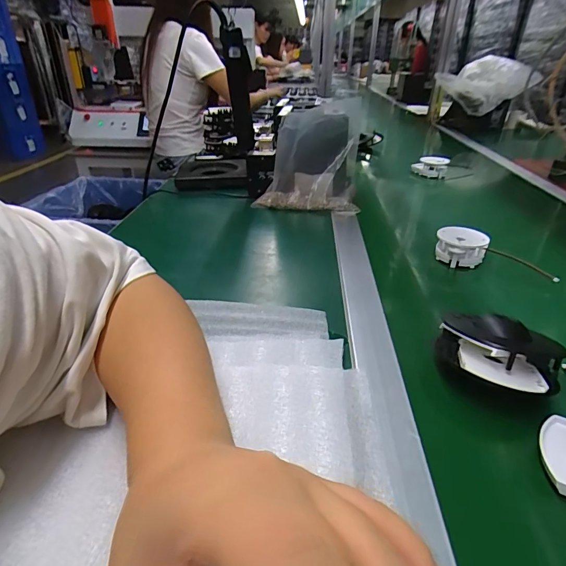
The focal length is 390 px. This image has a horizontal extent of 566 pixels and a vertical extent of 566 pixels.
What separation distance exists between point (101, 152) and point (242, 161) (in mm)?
1616

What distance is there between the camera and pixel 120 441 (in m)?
0.27

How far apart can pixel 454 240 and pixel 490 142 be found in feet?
4.35

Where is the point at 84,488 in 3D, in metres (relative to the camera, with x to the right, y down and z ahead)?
(-0.121, 0.125, 0.239)

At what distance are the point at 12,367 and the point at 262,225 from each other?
472mm

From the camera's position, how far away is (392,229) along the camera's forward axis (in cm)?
114.6

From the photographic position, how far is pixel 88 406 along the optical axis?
0.901 ft

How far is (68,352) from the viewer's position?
0.845ft

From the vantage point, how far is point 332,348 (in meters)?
0.35

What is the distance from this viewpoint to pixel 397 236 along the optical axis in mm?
1153

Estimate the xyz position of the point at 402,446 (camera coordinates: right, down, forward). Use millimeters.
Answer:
(82, 112, 267)

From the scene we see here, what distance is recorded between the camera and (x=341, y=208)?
0.68m

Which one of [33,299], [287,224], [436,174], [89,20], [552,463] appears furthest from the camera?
[89,20]

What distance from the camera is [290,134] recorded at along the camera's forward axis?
0.64 m

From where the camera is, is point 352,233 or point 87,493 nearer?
point 87,493

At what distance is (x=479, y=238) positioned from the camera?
50.4 centimetres

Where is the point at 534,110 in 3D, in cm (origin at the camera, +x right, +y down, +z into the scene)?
(89.0, -61.2, 138.4)

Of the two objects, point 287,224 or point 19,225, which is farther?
point 287,224

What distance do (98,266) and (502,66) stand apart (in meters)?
1.56

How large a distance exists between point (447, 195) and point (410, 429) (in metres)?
0.78

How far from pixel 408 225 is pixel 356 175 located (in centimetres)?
20.5

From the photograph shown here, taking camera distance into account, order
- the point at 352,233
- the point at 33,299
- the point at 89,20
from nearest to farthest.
the point at 33,299, the point at 352,233, the point at 89,20

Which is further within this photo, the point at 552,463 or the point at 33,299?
the point at 552,463
